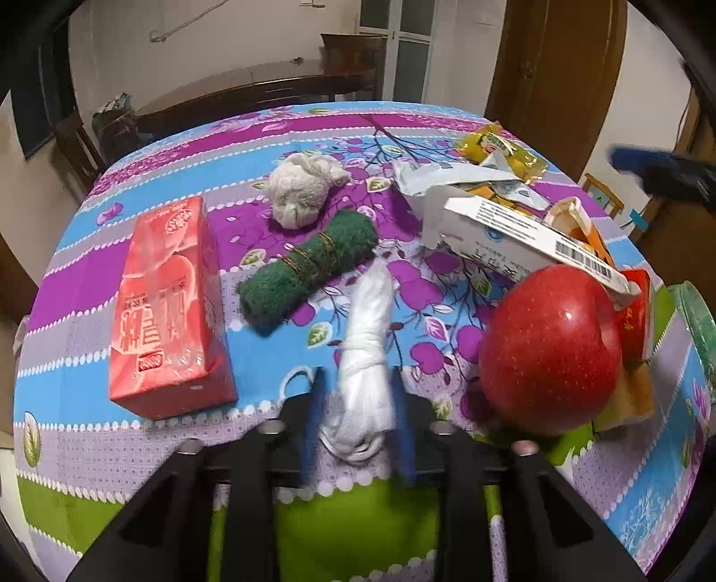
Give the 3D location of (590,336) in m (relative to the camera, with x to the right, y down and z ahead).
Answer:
(0.086, 0.012, 0.074)

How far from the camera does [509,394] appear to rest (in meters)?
0.090

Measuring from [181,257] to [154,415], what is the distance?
82mm

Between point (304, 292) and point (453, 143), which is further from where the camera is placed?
point (453, 143)

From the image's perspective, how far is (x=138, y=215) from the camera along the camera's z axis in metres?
0.199

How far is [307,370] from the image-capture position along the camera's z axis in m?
0.130

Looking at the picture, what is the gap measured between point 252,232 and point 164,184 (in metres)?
0.170

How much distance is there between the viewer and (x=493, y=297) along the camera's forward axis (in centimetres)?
16.4

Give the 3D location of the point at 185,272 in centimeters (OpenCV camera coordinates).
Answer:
(-8.5, -1.6, 11.6)

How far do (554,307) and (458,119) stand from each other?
1.646 ft

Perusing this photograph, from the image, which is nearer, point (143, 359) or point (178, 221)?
point (143, 359)

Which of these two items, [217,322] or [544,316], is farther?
[217,322]

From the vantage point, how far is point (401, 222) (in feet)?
0.652

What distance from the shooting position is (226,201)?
0.681ft

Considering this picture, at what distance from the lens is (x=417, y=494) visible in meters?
0.098

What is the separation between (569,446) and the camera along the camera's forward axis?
10.7 centimetres

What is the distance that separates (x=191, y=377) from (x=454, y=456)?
9.3 centimetres

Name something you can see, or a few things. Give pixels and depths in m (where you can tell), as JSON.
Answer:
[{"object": "green bin", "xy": [698, 323]}, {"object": "barcoded white box", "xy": [515, 233], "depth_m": 0.118}, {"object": "red carton", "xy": [166, 305], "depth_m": 0.104}, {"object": "green scrubber roll", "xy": [309, 264], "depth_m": 0.144}, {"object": "yellow wrapper", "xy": [495, 144], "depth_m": 0.248}, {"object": "flowered tablecloth", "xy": [403, 121], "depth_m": 0.355}]
